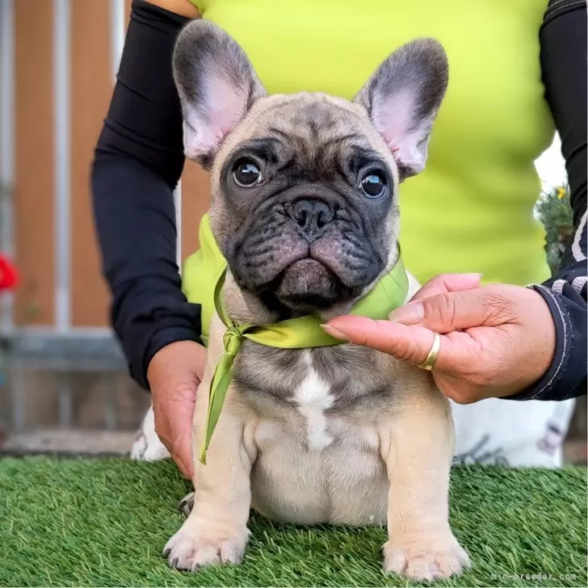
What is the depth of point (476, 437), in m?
0.775
